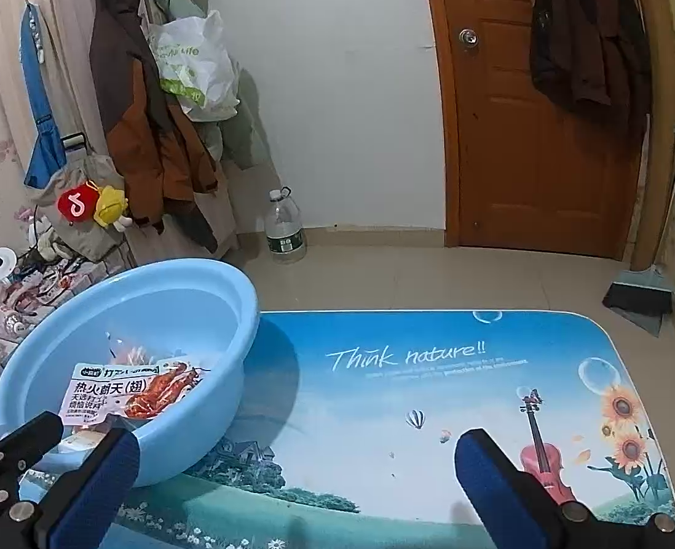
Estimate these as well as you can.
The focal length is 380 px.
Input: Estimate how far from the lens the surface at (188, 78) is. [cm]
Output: Estimated at 96.8cm.
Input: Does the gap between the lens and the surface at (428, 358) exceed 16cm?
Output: Yes.
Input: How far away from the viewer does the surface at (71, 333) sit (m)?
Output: I'd estimate 0.326m.
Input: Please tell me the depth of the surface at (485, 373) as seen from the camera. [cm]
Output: Roughly 32.4cm.
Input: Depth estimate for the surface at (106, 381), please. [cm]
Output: It's roughly 29.1cm from the lens.
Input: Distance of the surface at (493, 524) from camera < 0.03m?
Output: No.
